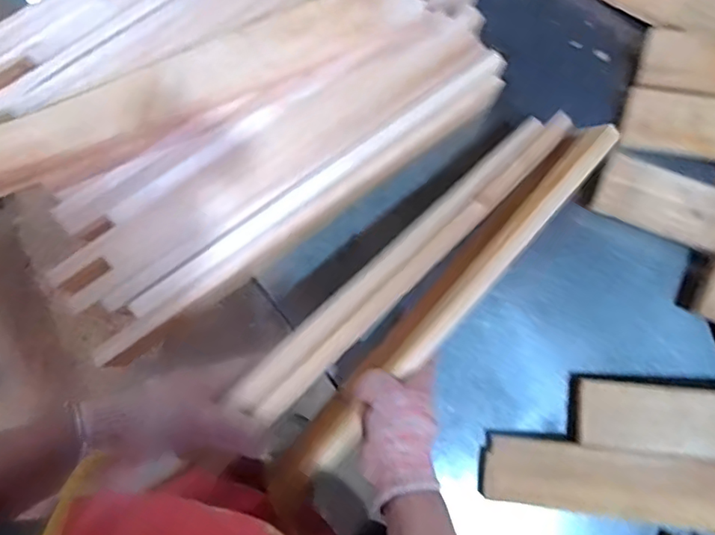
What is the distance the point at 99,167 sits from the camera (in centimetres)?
58.7

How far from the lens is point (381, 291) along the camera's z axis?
54.0 centimetres

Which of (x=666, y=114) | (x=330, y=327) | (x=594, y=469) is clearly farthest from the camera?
(x=666, y=114)

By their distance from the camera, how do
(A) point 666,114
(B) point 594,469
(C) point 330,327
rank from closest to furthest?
(C) point 330,327 → (B) point 594,469 → (A) point 666,114

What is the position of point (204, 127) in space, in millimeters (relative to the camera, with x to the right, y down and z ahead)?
(-167, -153, 599)

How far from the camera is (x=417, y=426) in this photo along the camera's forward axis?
0.47 metres

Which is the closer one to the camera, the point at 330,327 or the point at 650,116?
the point at 330,327

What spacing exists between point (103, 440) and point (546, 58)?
2.214 ft

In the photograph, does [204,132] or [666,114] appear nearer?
[204,132]

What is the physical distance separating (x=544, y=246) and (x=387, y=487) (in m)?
0.35

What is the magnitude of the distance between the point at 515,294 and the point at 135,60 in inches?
20.16

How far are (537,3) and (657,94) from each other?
0.20 m

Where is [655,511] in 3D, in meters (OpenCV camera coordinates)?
(0.320, 0.262, 0.591)

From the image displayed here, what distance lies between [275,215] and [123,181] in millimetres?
168

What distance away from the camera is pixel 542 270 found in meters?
0.66

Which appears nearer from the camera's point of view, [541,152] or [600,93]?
[541,152]

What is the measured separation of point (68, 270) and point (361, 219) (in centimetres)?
32.2

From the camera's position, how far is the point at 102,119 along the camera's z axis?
1.946 ft

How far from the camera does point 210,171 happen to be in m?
0.60

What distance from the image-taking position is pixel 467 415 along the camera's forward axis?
2.036 ft

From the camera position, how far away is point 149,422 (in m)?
0.44

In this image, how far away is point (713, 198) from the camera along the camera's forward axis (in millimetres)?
629

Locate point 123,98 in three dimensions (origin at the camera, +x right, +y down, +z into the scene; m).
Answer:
(-0.254, -0.184, 0.597)
